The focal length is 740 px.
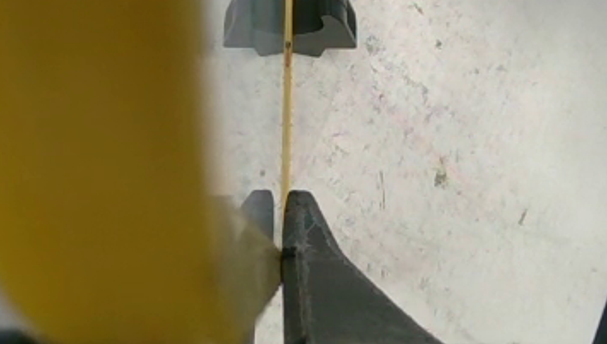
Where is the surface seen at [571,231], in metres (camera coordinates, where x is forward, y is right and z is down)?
(0.301, 0.108, 0.024)

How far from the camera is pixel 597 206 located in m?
0.311

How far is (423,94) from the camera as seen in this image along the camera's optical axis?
270 millimetres

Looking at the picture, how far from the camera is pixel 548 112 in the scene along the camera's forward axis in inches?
11.91

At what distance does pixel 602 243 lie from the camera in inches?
12.20

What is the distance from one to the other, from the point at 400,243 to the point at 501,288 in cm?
4.9

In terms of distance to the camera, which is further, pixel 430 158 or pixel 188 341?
pixel 430 158

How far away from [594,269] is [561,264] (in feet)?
0.063

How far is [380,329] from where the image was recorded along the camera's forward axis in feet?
0.264

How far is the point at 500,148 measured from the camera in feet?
0.941

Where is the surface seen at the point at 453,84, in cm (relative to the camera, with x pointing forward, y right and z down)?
(27.8, 5.7, -3.3)

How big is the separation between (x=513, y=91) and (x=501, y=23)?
0.028m

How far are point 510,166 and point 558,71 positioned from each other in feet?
0.171

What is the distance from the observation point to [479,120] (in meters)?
0.283

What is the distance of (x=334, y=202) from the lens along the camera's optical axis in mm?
246

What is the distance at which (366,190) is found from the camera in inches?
9.96

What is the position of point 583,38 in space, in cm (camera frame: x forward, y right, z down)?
(32.0, 12.2, -5.8)

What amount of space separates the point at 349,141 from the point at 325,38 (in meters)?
0.038

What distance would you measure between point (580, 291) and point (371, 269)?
0.102 m
